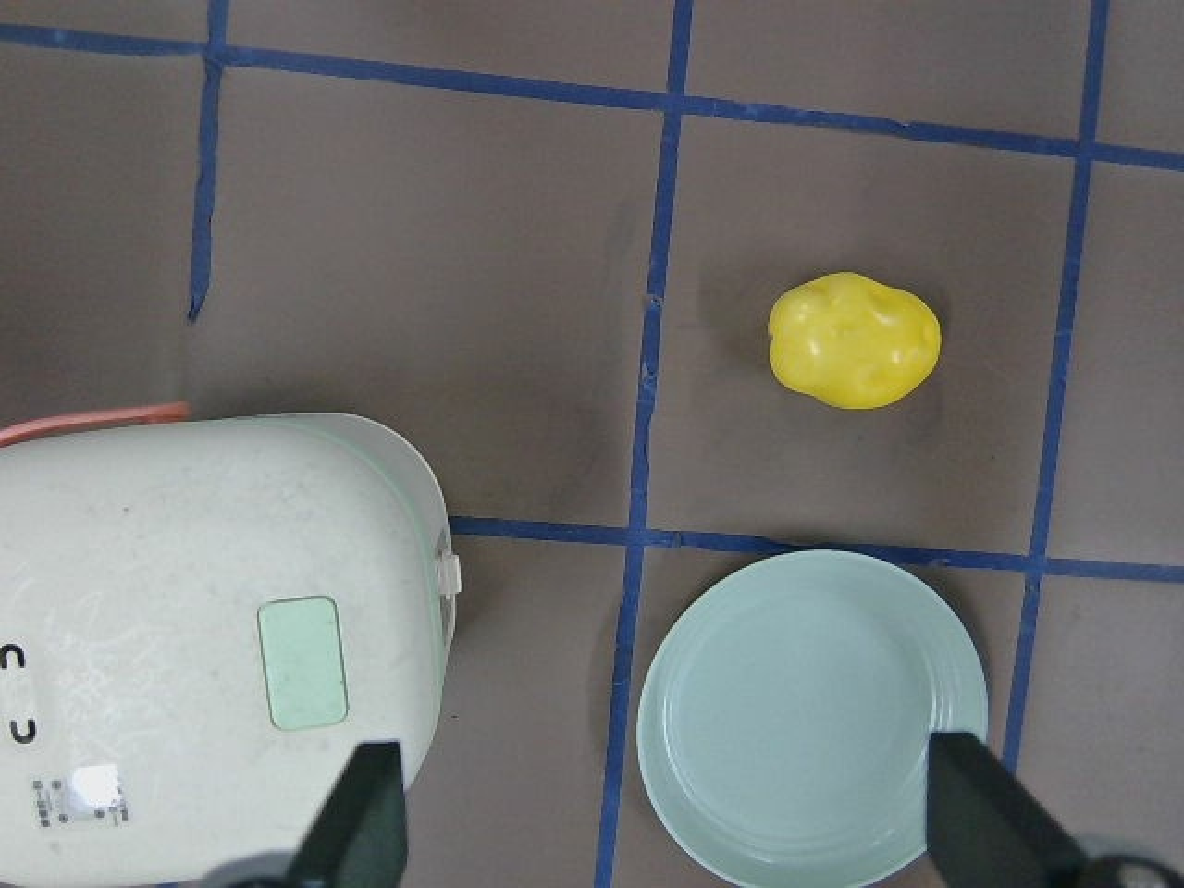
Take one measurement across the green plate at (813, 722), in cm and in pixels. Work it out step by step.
Physical span ≈ 20.4 cm
Opposite edges: (637, 718), (988, 718)
Apparent span = 988 - 637 = 351 px
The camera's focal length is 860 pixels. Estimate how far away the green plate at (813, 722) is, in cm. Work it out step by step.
Distance = focal length * physical span / apparent span = 860 * 20.4 / 351 = 50.0 cm
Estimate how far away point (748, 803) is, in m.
0.49
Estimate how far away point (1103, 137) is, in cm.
48.7
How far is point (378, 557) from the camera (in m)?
0.30
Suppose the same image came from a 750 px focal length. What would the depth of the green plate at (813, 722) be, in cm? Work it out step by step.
Distance = focal length * physical span / apparent span = 750 * 20.4 / 351 = 43.6 cm
